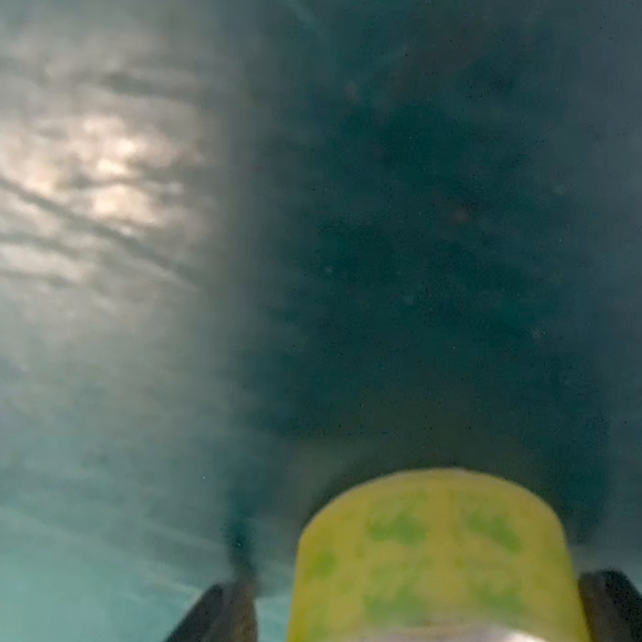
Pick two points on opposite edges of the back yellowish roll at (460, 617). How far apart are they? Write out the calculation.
Actual size ≈ 3.8 cm
Edge pixels: (290, 617), (584, 617)
Apparent size = 584 - 290 = 294 px
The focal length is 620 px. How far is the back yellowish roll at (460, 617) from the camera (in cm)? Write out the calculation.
Distance from the camera = focal length · actual size / apparent size = 620 · 3.8 / 294 = 8.0 cm
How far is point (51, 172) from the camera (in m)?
0.061
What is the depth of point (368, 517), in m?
0.081
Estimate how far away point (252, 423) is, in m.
0.080
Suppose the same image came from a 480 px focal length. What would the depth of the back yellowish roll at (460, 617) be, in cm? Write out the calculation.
Distance from the camera = focal length · actual size / apparent size = 480 · 3.8 / 294 = 6.2 cm
